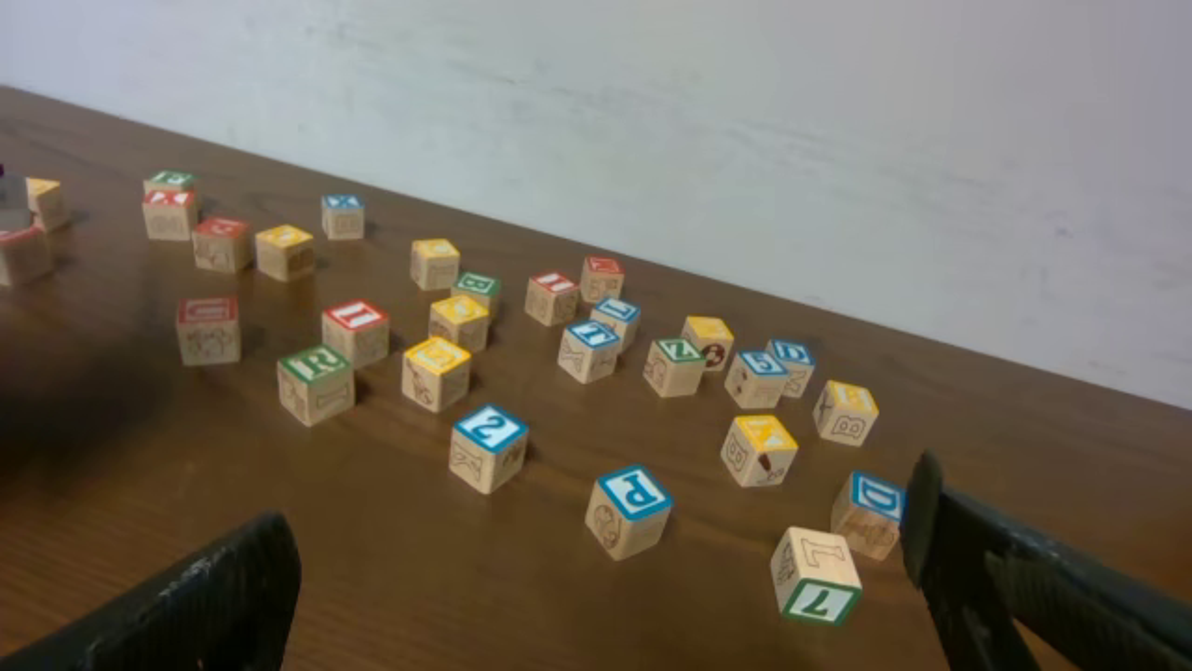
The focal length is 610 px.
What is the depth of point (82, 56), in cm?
66.5
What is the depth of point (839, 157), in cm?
53.6
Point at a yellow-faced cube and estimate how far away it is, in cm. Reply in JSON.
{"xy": [846, 407], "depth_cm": 40.8}
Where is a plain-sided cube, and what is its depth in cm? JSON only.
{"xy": [812, 571], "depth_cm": 27.9}
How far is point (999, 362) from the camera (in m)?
0.58
